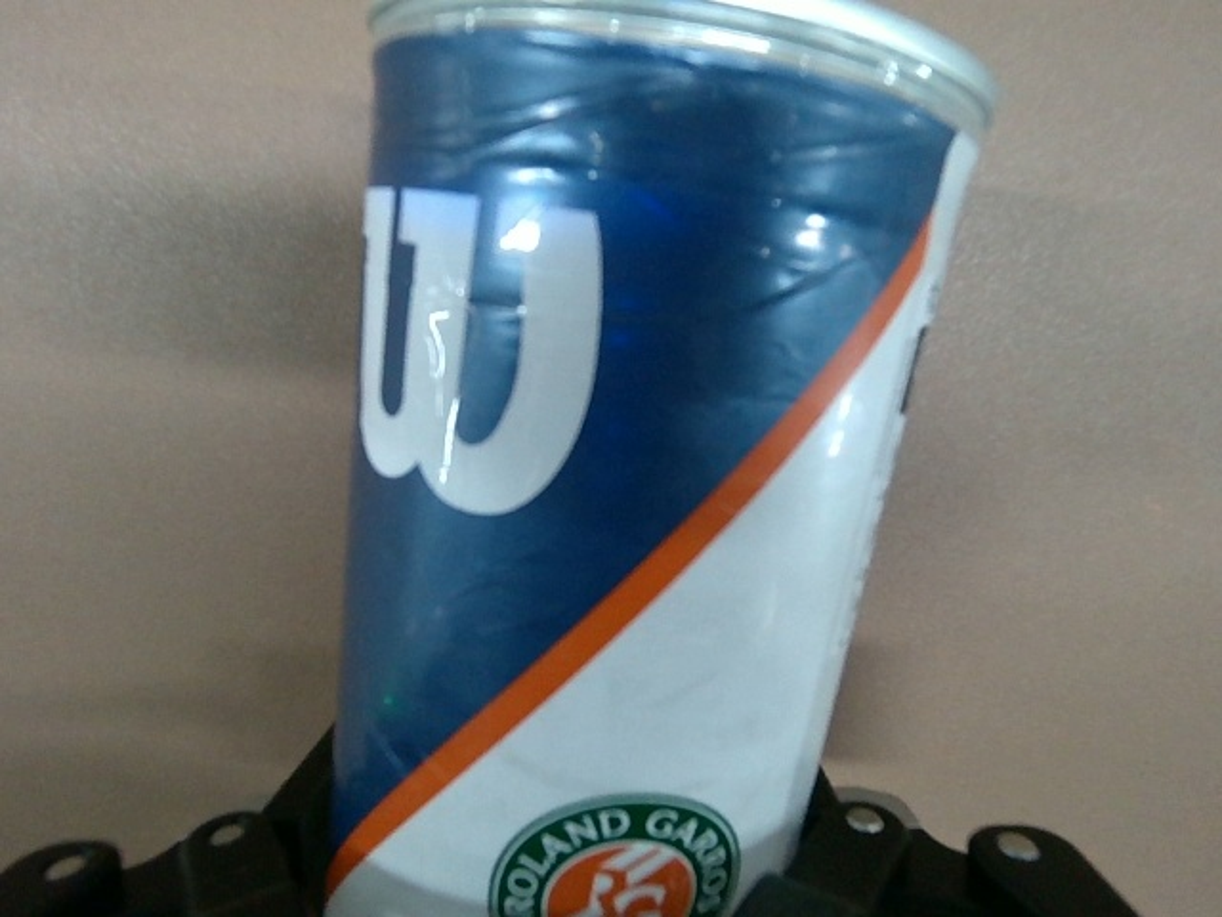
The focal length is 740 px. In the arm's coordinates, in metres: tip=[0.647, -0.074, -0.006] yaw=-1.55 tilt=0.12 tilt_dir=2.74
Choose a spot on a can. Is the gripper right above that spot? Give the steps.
Can: at (659, 224)
Spot straight below the gripper: (567, 727)
Offset right in the image ≈ 0.019 m
Offset up in the image ≈ 0.102 m
Image right, in the arm's axes = (cos(yaw), sin(yaw)) = (cos(-1.55), sin(-1.55)) = (0.021, -1.000)
Image up, in the arm's axes = (-sin(yaw), cos(yaw)) = (1.000, 0.021)
Move = offset right × image right + offset up × image up = 0.019 × (0.021, -1.000) + 0.102 × (1.000, 0.021) = (0.102, -0.017) m
New position = tip + move = (0.647, -0.074) + (0.102, -0.017) = (0.749, -0.091) m
Distance to move = √(0.102² + (-0.017)²) = 0.103 m
Lined up (within 0.02 m)? 0.103 ≥ 0.02, so no
